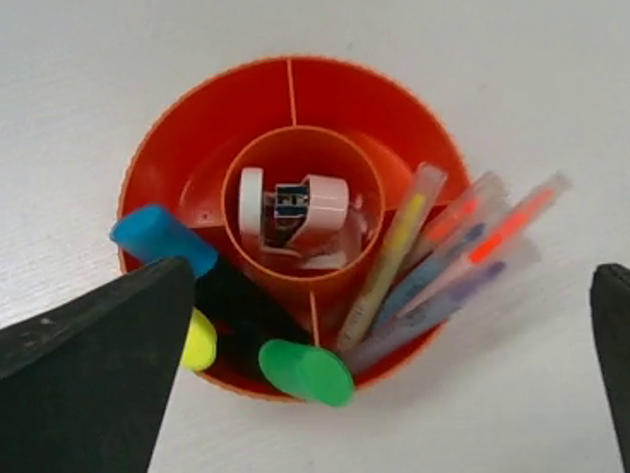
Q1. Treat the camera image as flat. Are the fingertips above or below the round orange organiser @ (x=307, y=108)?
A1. Below.

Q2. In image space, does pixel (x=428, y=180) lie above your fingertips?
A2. Yes.

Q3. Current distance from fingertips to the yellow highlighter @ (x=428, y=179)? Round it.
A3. 5 in.

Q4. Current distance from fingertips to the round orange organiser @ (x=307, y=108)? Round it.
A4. 8 in.

